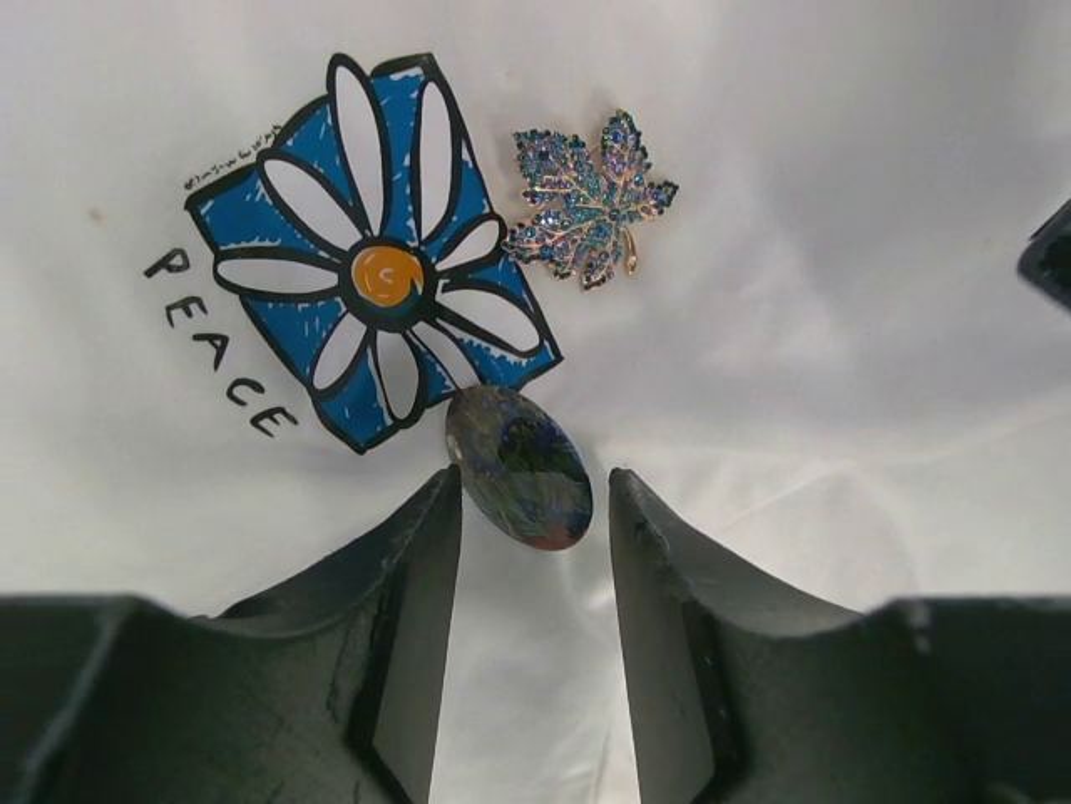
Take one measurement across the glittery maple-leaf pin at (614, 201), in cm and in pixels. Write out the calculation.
True size: about 3.4 cm
Opposite edges: (525, 192), (668, 207)
Size in the image = sqrt((668 - 525)^2 + (207 - 192)^2) = 144 px
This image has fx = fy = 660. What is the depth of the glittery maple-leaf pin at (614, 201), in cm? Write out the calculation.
Distance from the camera = focal length * true size / size in the image = 660 * 3.4 / 144 = 15.6 cm
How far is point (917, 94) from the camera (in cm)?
15.2
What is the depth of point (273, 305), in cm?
15.0
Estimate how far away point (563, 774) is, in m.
0.156
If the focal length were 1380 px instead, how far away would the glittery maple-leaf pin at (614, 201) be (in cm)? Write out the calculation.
Distance from the camera = focal length * true size / size in the image = 1380 * 3.4 / 144 = 32.6 cm
